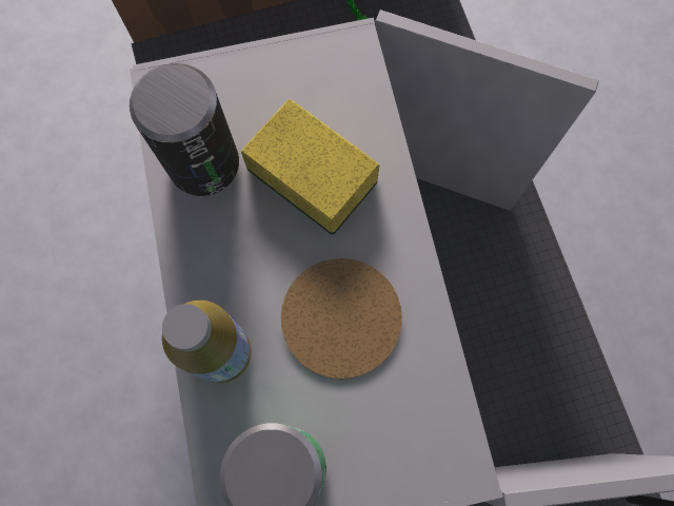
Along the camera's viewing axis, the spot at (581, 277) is 1892mm out.
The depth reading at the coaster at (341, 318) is 575mm.
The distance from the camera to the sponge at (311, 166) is 575mm.
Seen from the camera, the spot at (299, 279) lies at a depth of 584mm.
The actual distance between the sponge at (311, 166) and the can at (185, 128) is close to 121mm.
